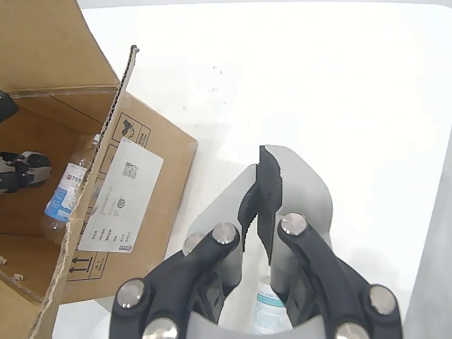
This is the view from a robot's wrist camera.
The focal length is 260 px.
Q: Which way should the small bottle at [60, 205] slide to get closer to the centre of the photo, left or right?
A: right
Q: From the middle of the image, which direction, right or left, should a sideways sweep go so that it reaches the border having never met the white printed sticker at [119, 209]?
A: right
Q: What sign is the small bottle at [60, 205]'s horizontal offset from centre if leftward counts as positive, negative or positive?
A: positive
